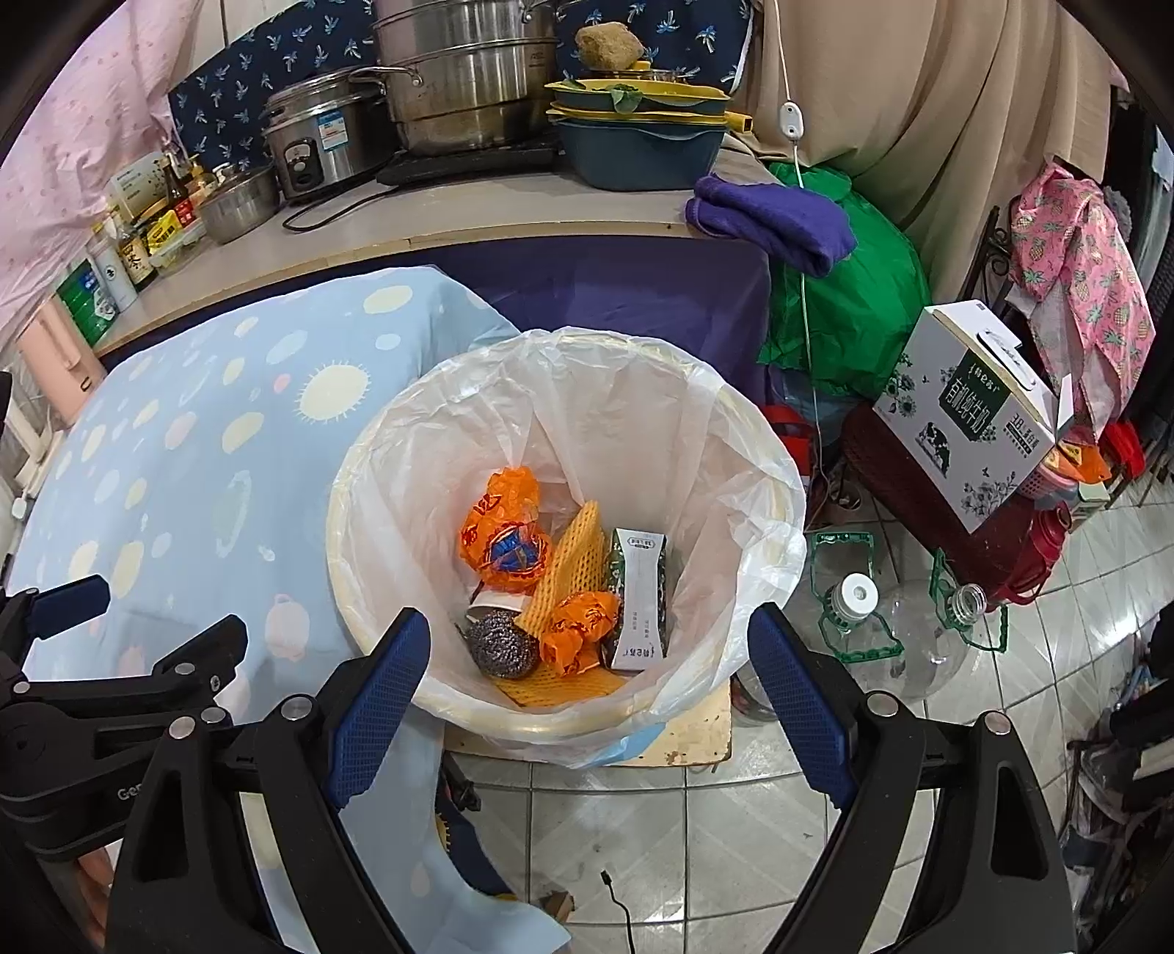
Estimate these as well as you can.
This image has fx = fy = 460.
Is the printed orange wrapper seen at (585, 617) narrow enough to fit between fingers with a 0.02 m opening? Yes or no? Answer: No.
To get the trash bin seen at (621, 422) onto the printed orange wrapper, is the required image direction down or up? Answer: Down.
